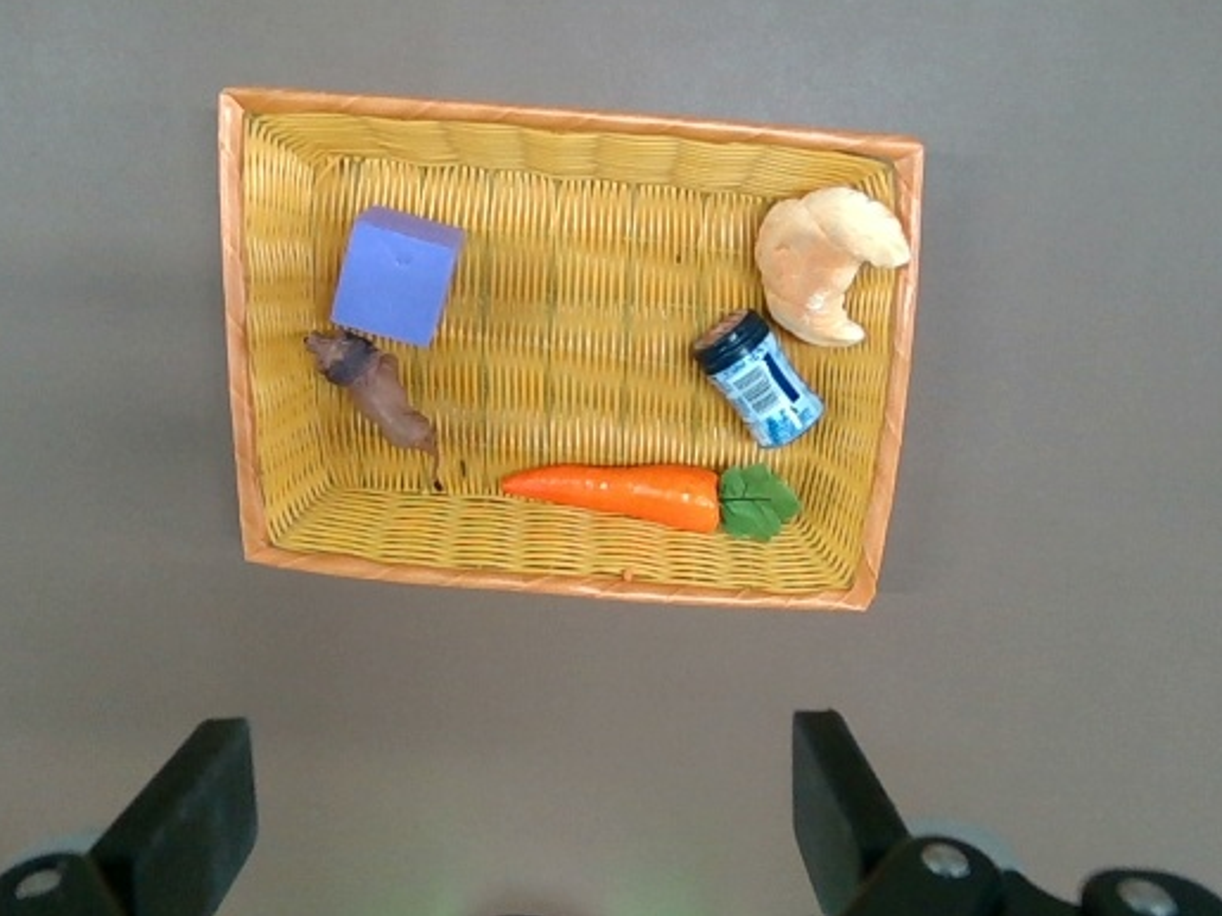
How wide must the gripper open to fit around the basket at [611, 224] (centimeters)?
I'd estimate 28.0 centimeters.
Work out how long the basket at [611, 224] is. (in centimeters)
It measures roughly 39.6 centimeters.
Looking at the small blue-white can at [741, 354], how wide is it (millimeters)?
I'd say 43 millimeters.
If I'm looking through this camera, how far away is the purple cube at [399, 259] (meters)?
Depth: 0.520 meters.
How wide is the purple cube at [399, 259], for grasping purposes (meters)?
The purple cube at [399, 259]: about 0.060 meters.
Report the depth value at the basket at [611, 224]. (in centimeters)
Estimated at 57.6 centimeters.
